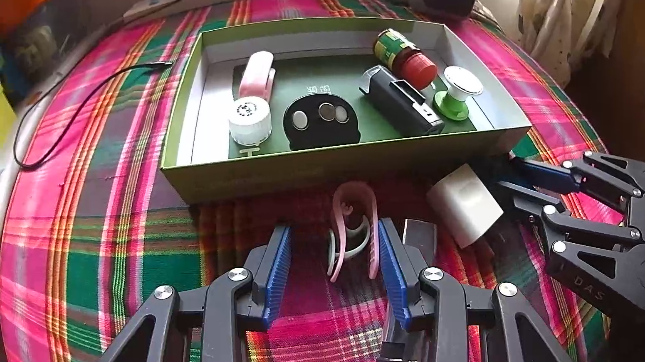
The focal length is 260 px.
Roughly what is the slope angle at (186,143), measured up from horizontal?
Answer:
86 degrees.
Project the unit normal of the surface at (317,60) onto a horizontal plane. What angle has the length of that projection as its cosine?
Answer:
86 degrees.
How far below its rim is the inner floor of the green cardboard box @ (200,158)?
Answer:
3.3 cm.
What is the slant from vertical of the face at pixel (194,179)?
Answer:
1 degree.
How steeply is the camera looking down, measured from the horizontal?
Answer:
59 degrees.
